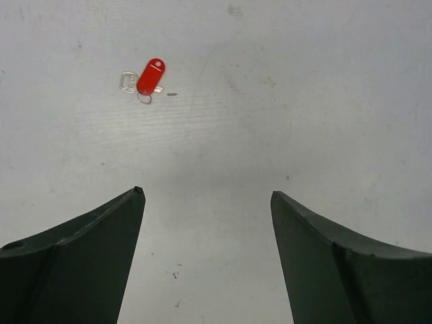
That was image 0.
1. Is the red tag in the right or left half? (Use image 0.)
Left.
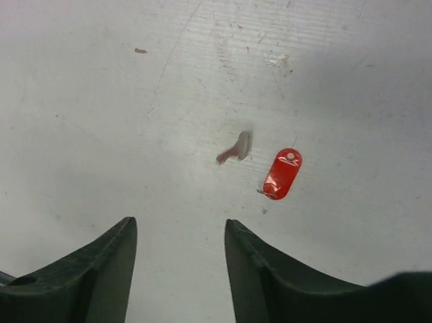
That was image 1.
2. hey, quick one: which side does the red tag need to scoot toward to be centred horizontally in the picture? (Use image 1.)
Left.
